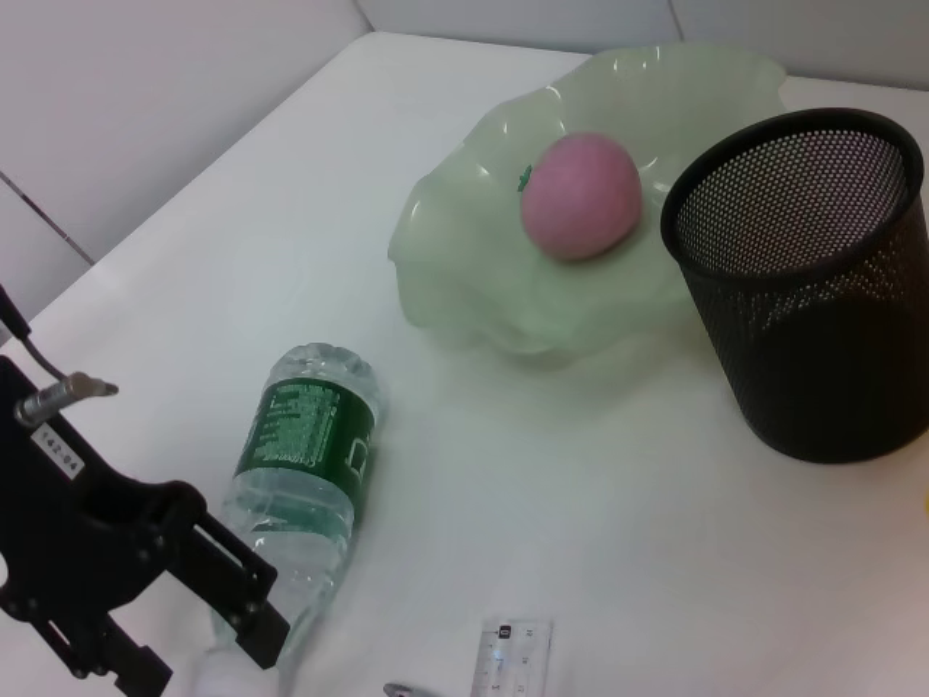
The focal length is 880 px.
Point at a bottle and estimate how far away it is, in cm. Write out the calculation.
Position in the image: (292, 504)
Edge pixels: (231, 485), (354, 519)
Apparent size = √((354 − 231)² + (519 − 485)²) = 128 px
Actual size ≈ 5.8 cm
Distance = focal length × actual size ÷ apparent size = 880 × 5.8 ÷ 128 = 39.9 cm
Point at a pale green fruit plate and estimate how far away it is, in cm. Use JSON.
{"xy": [472, 276], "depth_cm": 48.7}
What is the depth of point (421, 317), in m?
0.43
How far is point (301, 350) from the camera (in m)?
0.45
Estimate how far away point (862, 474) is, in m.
0.33
